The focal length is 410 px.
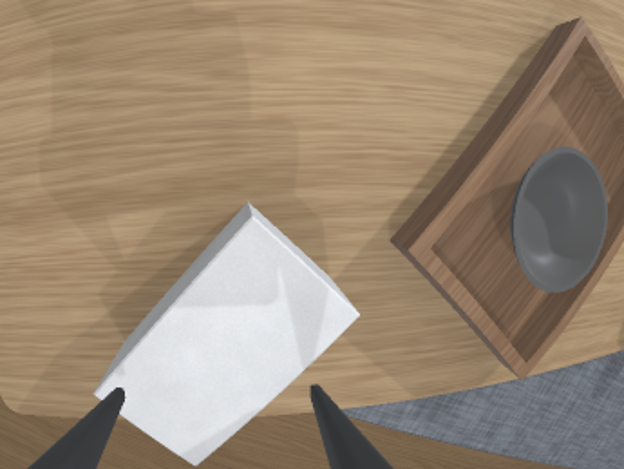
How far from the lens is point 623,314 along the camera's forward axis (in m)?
0.24

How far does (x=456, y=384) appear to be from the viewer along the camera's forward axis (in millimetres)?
219

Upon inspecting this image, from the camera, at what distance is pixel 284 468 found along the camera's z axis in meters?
1.24

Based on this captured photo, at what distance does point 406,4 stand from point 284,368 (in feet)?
0.58

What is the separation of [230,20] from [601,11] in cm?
24.4

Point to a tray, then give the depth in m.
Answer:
[482,229], 0.201 m

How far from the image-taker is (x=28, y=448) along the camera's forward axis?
1.06m

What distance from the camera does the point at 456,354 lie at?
0.21 meters

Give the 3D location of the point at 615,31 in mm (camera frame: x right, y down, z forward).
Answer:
(216, -141, 205)

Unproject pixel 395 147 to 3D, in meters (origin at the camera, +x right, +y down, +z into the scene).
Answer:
(0.040, -0.041, 0.189)

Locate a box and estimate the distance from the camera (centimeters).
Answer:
[226,337], 13.5 centimeters

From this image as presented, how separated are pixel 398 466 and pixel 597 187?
1445 millimetres

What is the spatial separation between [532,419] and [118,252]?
0.944 ft

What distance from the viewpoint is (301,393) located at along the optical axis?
20.1 cm

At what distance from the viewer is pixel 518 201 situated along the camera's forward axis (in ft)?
0.58

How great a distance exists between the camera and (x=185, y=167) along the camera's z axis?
0.17m

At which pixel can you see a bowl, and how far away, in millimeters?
(559,220), 206 millimeters
